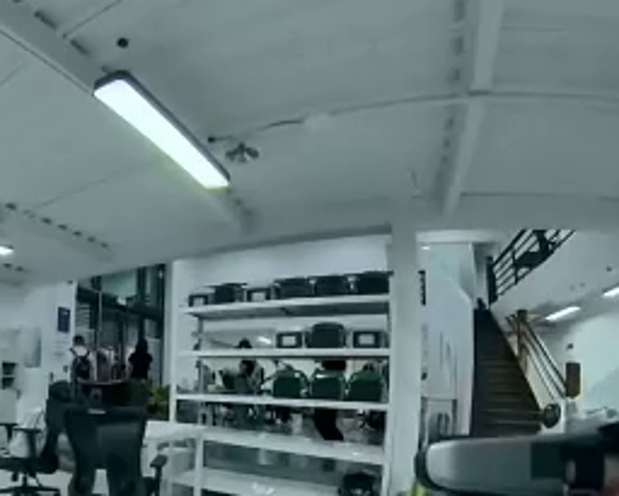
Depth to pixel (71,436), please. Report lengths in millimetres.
approximately 1540 mm
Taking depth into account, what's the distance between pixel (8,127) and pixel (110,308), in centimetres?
approximately 333.5 cm
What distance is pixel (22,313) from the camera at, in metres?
approximately 4.416 m
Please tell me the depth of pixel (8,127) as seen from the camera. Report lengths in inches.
approximately 83.6 in
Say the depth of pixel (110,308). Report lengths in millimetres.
approximately 4792 mm
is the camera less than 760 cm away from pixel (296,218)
yes
